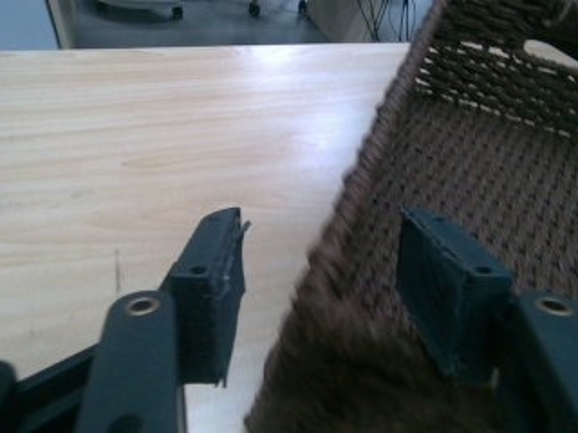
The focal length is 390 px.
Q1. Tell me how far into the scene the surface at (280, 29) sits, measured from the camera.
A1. The camera is 186.7 cm from the surface at (280, 29).

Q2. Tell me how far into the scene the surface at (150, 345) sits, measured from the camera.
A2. The camera is 5.8 cm from the surface at (150, 345).

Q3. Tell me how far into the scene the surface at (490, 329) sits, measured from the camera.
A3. The camera is 7.5 cm from the surface at (490, 329).

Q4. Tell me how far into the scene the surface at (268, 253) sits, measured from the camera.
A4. The camera is 25.4 cm from the surface at (268, 253).

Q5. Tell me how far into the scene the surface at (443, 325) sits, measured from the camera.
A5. The camera is 8.1 cm from the surface at (443, 325).

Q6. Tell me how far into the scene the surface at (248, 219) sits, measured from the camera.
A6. The camera is 27.1 cm from the surface at (248, 219).

